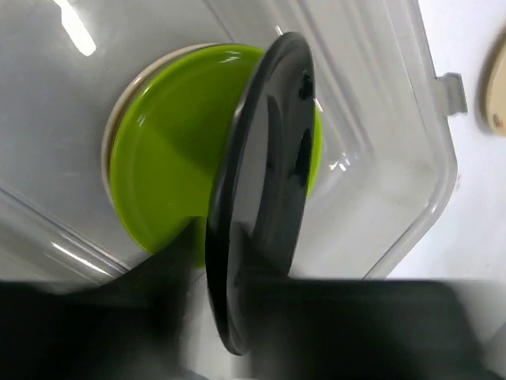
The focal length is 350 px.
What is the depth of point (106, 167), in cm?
21.4
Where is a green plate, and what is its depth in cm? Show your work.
Location: (171, 135)
Opposite edges: (139, 244), (204, 48)
Size in the image = √((204 − 139)² + (244 − 48)²) = 206 px
True size ≈ 11.6 cm
Distance = focal length × true size / size in the image = 350 × 11.6 / 206 = 19.7 cm
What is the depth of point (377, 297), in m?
0.033
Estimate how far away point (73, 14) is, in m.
0.194
